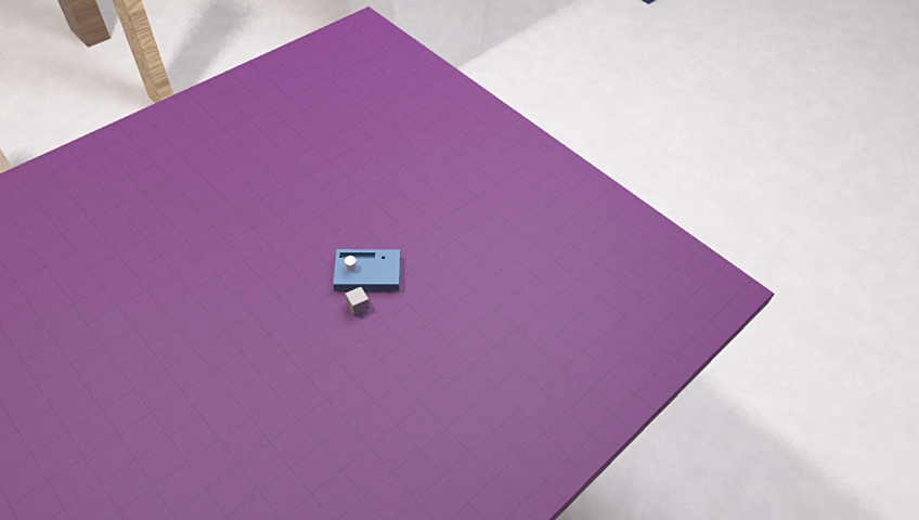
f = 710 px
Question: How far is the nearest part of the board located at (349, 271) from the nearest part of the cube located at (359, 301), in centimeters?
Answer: 1.0 cm

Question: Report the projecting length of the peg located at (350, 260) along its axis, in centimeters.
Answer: 1.6 cm

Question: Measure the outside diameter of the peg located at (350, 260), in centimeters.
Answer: 1.6 cm

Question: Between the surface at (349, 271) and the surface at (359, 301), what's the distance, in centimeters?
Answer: 6.0 cm

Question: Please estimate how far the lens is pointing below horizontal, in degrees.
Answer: 52°

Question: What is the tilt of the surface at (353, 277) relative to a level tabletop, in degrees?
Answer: 1°

